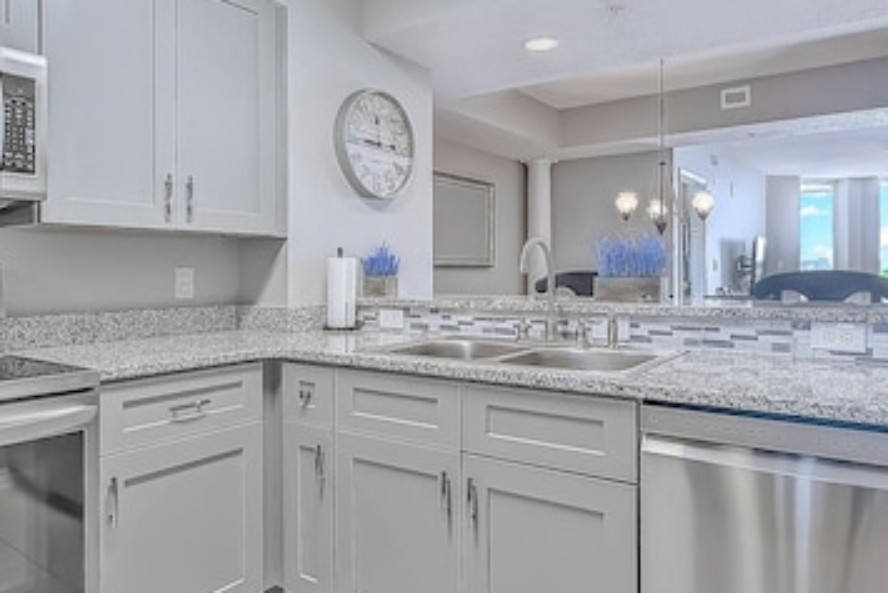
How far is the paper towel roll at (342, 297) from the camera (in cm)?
272.7
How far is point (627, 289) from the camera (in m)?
2.395
